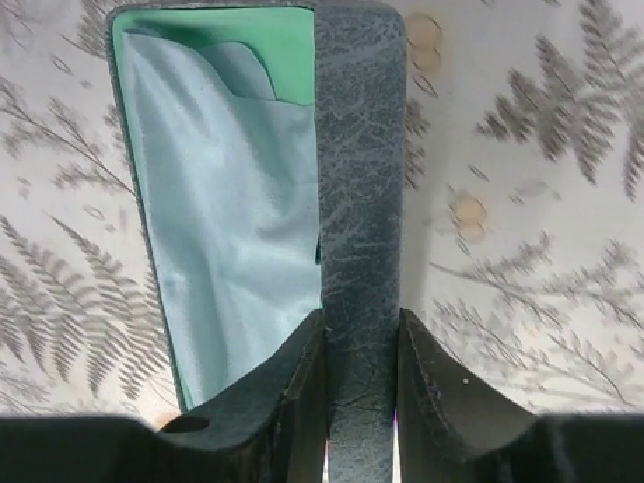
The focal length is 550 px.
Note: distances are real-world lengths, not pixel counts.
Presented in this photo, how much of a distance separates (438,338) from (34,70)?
0.185 metres

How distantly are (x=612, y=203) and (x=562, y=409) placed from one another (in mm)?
87

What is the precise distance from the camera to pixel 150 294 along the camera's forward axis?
0.248 metres

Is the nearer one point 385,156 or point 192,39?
point 385,156

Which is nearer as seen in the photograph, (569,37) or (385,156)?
(385,156)

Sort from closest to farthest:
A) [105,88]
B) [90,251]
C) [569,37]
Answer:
1. [569,37]
2. [105,88]
3. [90,251]

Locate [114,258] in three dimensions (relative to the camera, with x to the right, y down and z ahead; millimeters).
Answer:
(-90, 7, 245)

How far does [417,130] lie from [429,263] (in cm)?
4.9

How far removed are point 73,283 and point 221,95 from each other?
13.9 centimetres

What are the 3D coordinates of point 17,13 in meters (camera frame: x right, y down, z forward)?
(-0.110, -0.083, 0.208)

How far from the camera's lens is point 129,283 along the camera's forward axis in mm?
249

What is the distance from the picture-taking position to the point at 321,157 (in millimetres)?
106

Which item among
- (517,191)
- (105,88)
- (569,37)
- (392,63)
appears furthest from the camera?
(105,88)

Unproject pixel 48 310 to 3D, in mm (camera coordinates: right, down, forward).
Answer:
(-132, 33, 273)

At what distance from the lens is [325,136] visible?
10.4cm

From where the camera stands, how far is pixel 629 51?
0.150m

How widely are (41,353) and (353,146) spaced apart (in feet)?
0.818

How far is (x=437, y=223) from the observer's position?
191 millimetres

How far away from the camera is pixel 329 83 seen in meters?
0.100

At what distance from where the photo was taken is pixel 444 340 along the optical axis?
0.691ft

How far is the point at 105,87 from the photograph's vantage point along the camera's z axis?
0.688 feet

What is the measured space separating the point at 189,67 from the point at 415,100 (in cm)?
7.0

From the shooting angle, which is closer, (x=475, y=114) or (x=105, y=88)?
(x=475, y=114)
